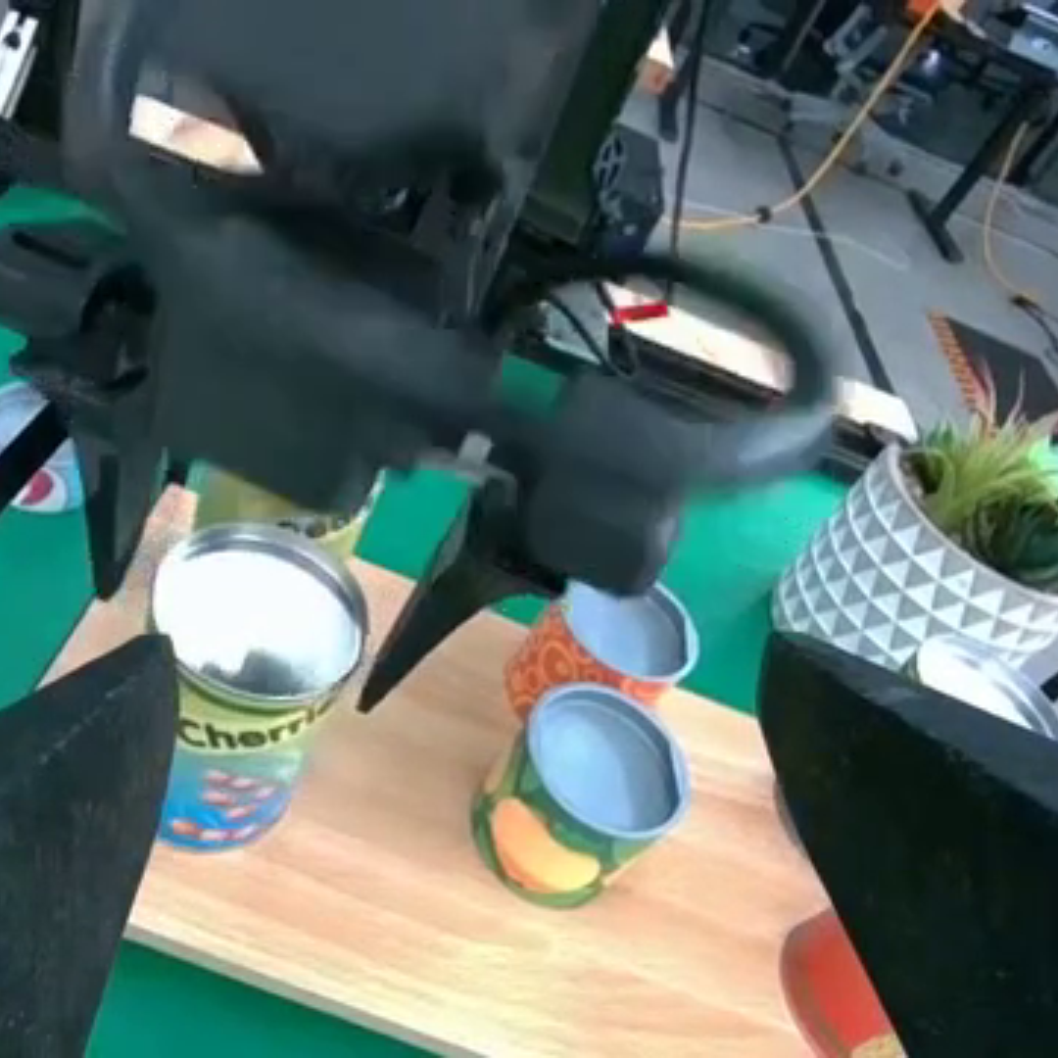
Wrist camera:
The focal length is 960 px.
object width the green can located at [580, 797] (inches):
2
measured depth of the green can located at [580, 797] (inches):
13
